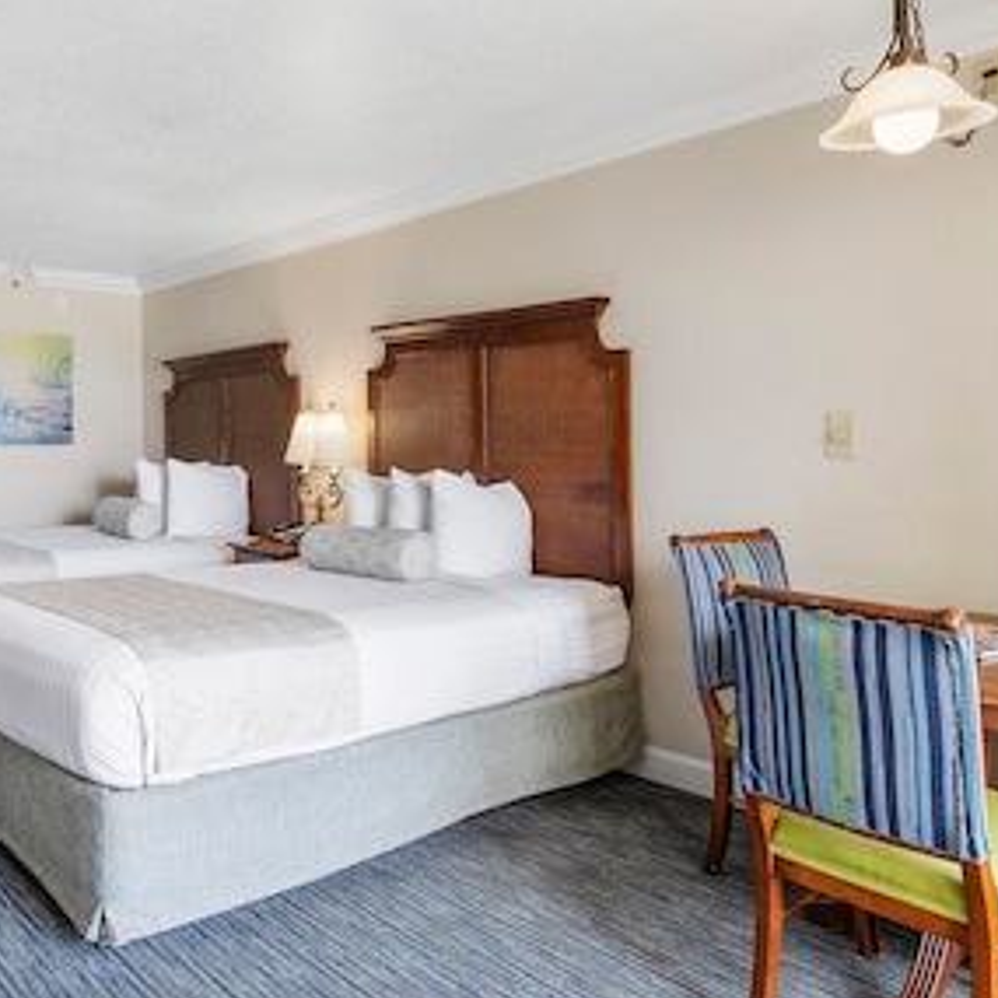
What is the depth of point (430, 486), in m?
4.04
